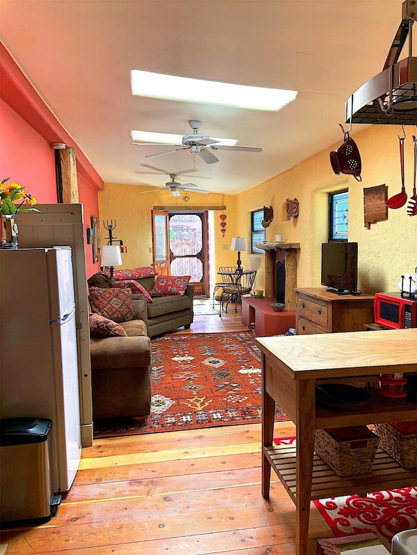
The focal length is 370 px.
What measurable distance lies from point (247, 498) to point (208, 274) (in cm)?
737

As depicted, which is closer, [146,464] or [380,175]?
[146,464]

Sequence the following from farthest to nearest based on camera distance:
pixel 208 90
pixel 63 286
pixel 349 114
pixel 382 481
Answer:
pixel 208 90 > pixel 63 286 > pixel 382 481 > pixel 349 114

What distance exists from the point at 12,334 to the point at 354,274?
10.0 ft

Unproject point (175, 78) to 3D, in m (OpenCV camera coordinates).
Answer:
(-0.25, -1.52, 2.86)

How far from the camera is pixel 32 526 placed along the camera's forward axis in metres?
1.88

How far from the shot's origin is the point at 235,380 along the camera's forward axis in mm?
3779

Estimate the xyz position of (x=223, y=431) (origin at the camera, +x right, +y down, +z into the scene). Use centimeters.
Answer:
(11, 115, 278)

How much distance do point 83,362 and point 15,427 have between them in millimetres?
680

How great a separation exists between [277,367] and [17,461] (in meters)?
1.35

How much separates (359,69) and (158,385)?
3.09 meters

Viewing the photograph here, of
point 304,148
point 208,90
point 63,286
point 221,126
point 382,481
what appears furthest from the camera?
point 304,148

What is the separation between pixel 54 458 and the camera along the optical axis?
2039 mm

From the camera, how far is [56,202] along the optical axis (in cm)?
408

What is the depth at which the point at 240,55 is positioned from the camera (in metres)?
2.29

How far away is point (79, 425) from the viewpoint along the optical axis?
2.53 metres

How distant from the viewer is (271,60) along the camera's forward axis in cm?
234

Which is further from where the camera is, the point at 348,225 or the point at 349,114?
the point at 348,225

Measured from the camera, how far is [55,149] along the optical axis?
3.96 meters

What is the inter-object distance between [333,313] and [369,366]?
2.04m

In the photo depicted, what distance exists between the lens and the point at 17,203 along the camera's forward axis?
2.60 m

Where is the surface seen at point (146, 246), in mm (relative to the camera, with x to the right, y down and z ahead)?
(-1360, -669, 8188)

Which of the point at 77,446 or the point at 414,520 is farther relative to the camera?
the point at 77,446
